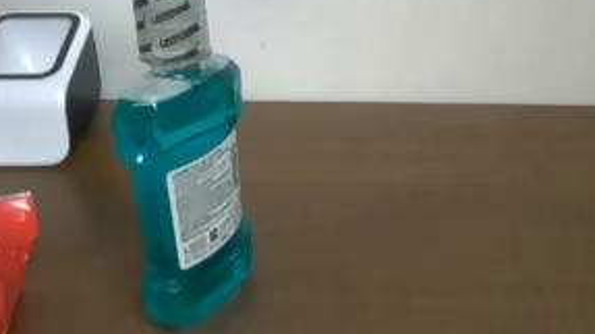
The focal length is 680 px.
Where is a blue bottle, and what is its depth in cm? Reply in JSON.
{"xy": [179, 108], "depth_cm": 30.1}
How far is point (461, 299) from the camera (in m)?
0.382
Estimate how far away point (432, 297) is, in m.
0.384
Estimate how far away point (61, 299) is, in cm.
38.2
